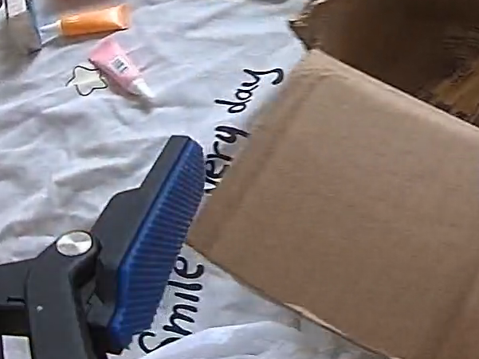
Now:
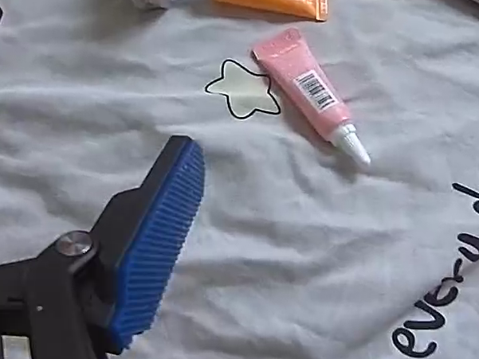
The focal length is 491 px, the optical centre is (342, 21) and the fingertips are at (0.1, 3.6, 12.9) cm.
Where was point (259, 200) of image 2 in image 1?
[98, 135]
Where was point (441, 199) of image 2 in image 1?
[207, 110]
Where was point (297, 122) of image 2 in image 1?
[115, 88]
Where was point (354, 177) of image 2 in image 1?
[150, 109]
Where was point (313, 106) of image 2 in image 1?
[119, 75]
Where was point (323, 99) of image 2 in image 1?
[123, 69]
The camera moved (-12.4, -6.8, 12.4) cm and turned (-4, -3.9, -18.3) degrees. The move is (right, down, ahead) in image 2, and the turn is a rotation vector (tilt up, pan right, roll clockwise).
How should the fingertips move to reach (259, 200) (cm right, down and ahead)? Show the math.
In image 1: (98, 135)
Lens distortion: noticeable, but triangulation still works here
With the camera's turn undone = (98, 135) rotated by (4, 3.9, 18.3) degrees = (123, 23)
Shift in y = 23 − 200 = -177 px
Pixels from centre = 23 − 21 = 2 px
Depth = (focal length × move down − pixels from centre × move ahead) / shift = (491 × (-6.8) − 2 × 12.4) / (-177) = (-3338.8 − 24.8) / (-177) = -3363.6 / (-177) = 19.0 cm
Right of the camera ≈ -3.4 cm
Down from the camera ≈ 7.3 cm
From the fingertips = (right, down, depth) − fingertips = (-3.4, 7.3, 19.0) − (0.1, 3.6, 12.9) = (-3.5, 3.7, 6.1) cm
Between the fingers? no
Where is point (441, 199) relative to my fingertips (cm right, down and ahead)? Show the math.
In image 1: (207, 110)
Lens distortion: too large to triangulate
Estimated depth ≈ 20.3 cm
Right of the camera ≈ 4.4 cm
Down from the camera ≈ 7.8 cm
From the fingertips = (right, down, depth) − fingertips = (4.4, 7.8, 20.3) − (0.1, 3.6, 12.9) = (4.3, 4.2, 7.4) cm
Between the fingers? no
